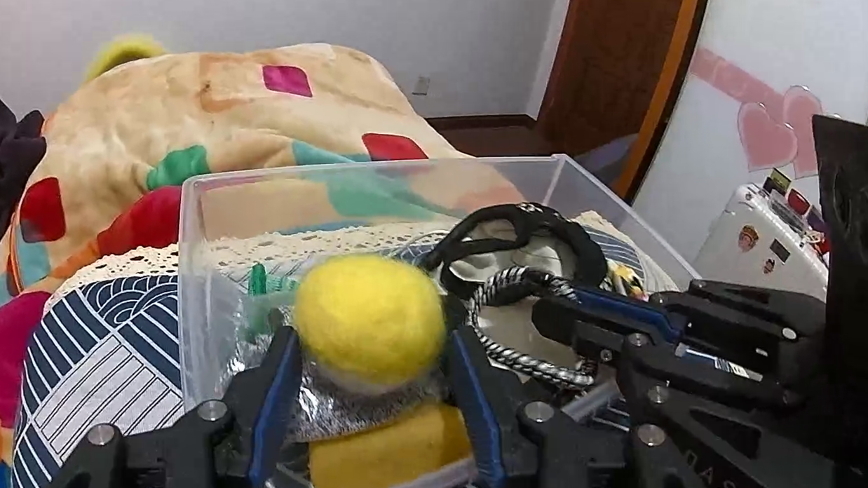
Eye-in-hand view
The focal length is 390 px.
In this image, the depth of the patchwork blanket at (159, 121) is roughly 504 mm.
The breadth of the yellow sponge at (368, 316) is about 42 mm.
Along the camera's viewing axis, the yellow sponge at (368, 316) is 103 mm out.
